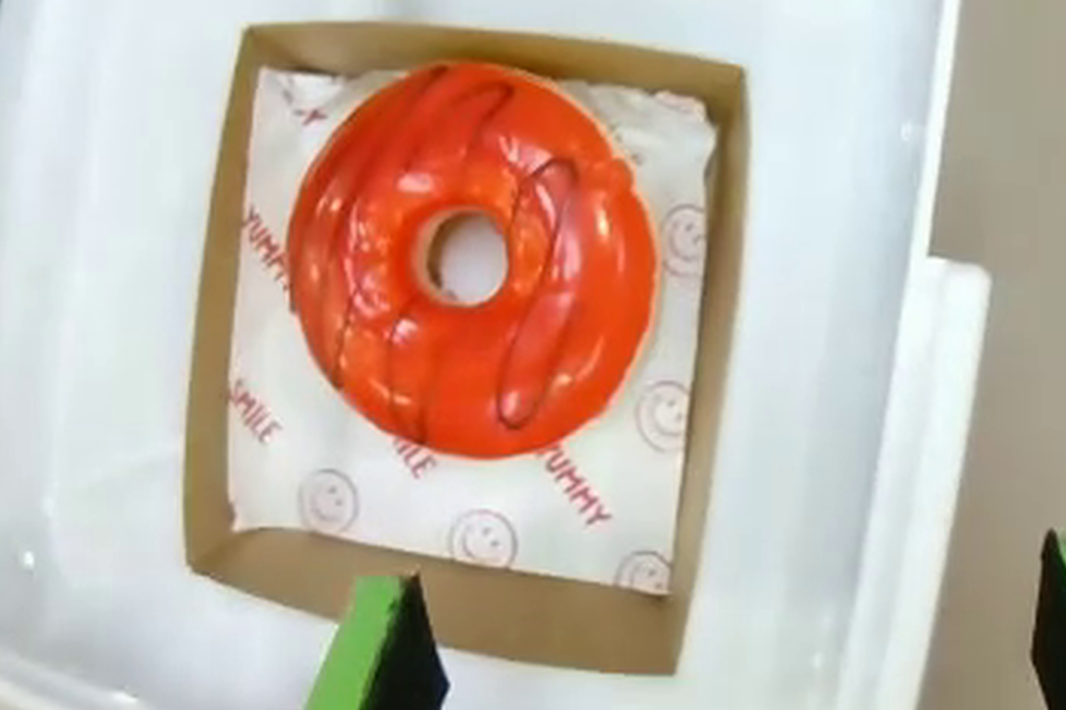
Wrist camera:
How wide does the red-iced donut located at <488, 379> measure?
~9.0 cm
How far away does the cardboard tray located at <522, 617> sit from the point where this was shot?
~26.1 cm
